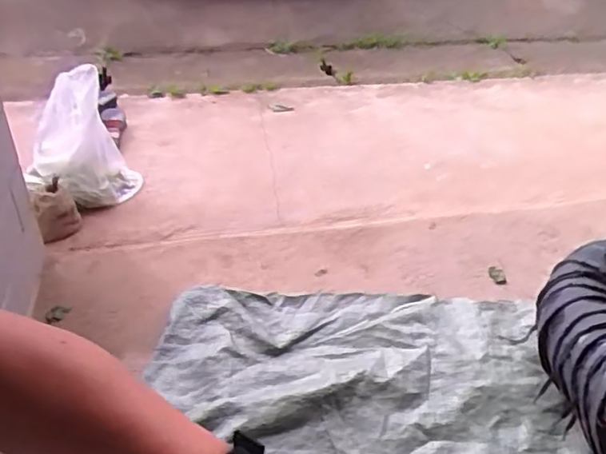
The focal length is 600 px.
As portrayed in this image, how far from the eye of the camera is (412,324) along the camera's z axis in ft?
3.639

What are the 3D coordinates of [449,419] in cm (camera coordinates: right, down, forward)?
(23.8, 31.2, 96.5)

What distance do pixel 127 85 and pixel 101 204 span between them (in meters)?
0.902

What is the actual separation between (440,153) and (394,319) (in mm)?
815

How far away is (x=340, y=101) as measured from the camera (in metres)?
1.932

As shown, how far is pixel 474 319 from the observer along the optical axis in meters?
1.141

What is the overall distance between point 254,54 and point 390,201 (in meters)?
1.044

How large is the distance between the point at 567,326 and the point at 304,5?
7.121ft

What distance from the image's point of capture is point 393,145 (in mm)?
1752

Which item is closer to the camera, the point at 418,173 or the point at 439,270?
the point at 439,270

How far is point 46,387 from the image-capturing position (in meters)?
0.332

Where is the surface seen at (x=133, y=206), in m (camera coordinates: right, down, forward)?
(-0.400, -0.048, 1.402)

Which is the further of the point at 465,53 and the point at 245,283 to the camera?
the point at 465,53

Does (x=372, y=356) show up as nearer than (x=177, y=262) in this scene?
Yes

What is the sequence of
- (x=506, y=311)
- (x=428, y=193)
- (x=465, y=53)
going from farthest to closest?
(x=465, y=53)
(x=428, y=193)
(x=506, y=311)

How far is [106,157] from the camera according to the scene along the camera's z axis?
142.2 centimetres

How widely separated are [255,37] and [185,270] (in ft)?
5.404

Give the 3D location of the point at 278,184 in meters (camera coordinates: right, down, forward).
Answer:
(-0.062, -0.108, 1.508)

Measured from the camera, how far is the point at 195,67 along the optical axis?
2201 millimetres

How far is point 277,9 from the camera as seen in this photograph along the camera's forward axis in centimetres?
266.6

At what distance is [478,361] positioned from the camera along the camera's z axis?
3.426 ft

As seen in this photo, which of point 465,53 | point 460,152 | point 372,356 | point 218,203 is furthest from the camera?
point 465,53

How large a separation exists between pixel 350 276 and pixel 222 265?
10.43 inches
